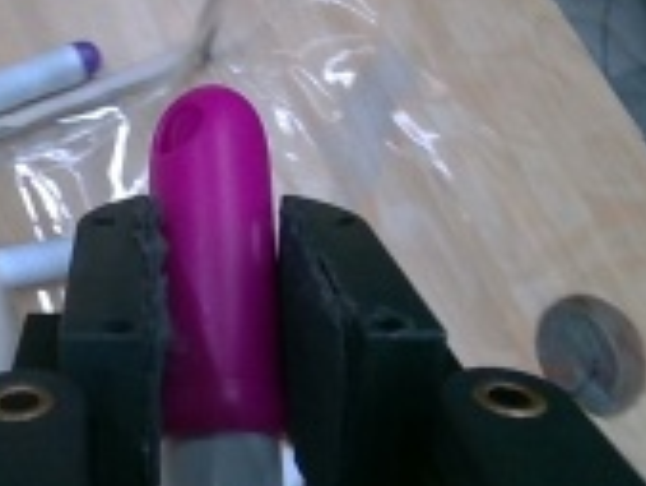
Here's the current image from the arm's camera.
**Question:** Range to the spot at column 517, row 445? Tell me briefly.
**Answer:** 2.6 inches.

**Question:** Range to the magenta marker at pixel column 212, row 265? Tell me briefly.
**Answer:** 3.9 inches.

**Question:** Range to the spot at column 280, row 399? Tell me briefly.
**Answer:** 3.7 inches.

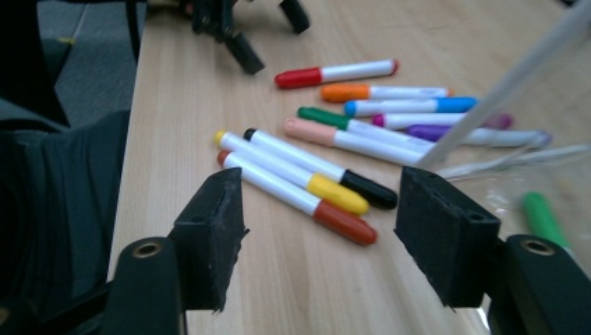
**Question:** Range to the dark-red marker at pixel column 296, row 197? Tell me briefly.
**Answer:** 8.8 inches.

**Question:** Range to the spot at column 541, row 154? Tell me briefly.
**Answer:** 10.8 inches.

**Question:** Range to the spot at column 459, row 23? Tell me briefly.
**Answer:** 16.0 inches.

